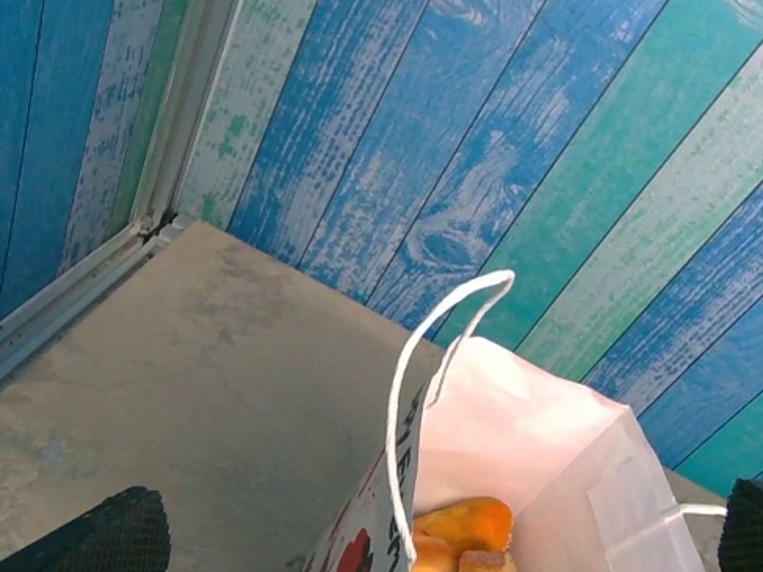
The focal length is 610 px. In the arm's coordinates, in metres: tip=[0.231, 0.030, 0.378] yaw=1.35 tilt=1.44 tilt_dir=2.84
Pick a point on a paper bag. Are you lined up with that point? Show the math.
Paper bag: pixel (602, 547)
Spot straight below the gripper: below the image
Offset right in the image: about 0.180 m
Offset up in the image: about 0.133 m
Image right, in the arm's axes = (cos(yaw), sin(yaw)) = (cos(1.35), sin(1.35)) = (0.219, 0.976)
Image up, in the arm's axes = (-sin(yaw), cos(yaw)) = (-0.976, 0.219)
Move = offset right * image right + offset up * image up = 0.180 * (0.219, 0.976) + 0.133 * (-0.976, 0.219) = (-0.090, 0.205) m
Target = tip + move = (0.231, 0.030) + (-0.090, 0.205) = (0.141, 0.235) m
Length of the move = sqrt((-0.090)^2 + 0.205^2) = 0.224 m
Lined up (within 0.02 m)? 0.224 >= 0.02, so no
